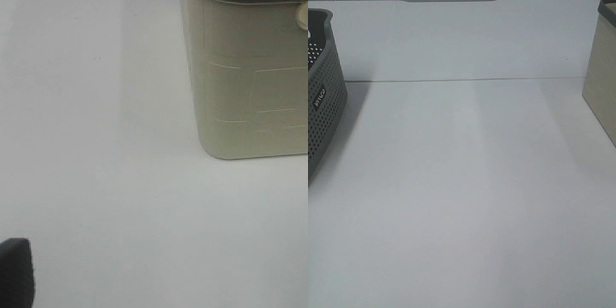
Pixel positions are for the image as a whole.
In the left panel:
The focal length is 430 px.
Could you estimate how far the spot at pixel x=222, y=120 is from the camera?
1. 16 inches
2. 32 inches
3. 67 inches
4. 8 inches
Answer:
1
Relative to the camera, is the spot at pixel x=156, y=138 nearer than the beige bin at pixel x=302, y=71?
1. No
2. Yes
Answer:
1
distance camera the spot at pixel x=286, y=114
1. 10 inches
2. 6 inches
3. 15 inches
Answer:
3
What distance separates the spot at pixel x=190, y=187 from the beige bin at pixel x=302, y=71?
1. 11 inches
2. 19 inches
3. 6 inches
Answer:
3
